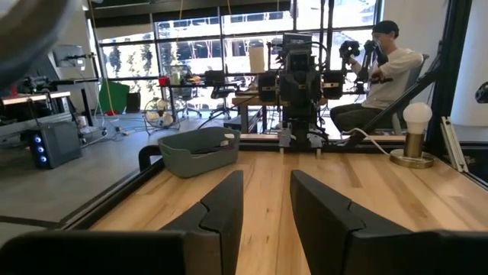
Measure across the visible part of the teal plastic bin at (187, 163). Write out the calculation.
Real size ≈ 20.4 cm
Edges: (163, 160), (239, 141)
Size in the image = √((239 - 163)² + (160 - 141)²) = 78 px
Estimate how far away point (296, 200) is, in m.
0.095
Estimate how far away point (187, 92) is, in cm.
430.4
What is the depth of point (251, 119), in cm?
241.1
